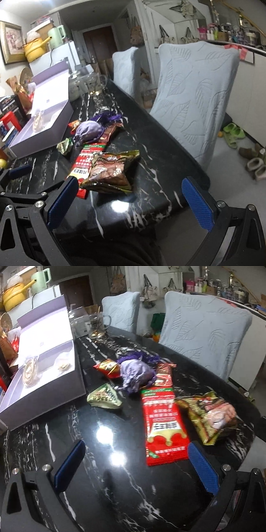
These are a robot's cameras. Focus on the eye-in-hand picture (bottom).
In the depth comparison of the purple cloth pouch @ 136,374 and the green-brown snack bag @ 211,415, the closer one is the green-brown snack bag.
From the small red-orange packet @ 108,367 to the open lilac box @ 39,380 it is 239mm.
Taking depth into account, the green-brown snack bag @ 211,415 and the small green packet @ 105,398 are 151mm apart.
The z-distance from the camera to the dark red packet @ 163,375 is 236mm.
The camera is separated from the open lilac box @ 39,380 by 298mm.
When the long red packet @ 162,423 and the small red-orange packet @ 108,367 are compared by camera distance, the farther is the small red-orange packet.
